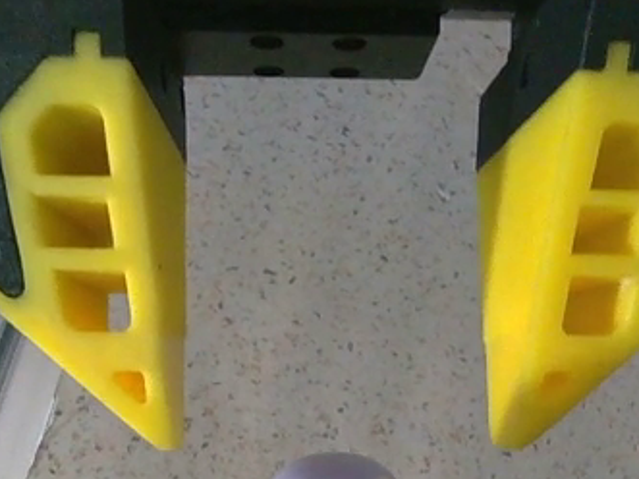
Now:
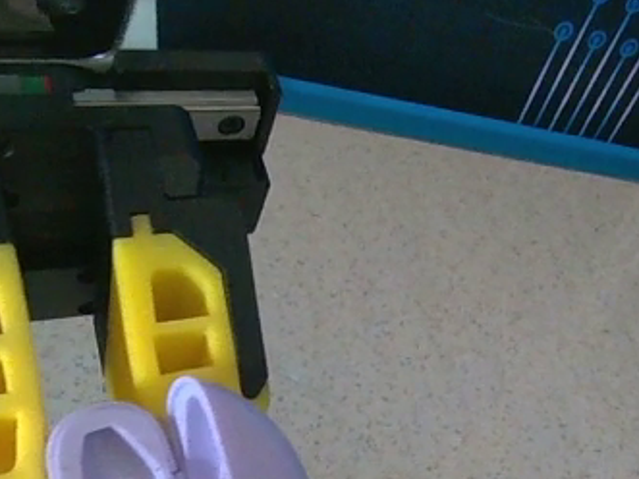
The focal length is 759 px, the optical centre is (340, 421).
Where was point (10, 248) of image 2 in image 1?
moved
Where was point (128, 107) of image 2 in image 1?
out of view
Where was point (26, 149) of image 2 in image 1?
moved
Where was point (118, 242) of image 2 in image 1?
moved
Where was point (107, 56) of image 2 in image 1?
out of view
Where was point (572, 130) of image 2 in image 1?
out of view
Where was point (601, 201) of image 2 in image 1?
out of view
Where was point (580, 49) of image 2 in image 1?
out of view
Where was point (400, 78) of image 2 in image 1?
out of view
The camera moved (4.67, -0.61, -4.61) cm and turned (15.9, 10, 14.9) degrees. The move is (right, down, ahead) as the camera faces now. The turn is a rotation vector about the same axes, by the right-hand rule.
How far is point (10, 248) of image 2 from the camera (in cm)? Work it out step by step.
In image 1: it moved, so can't triangulate
Depth by eye ≈ 13.2 cm
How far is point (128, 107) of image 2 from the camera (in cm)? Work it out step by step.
In image 1: out of view, so can't triangulate
Depth by eye ≈ 14.5 cm
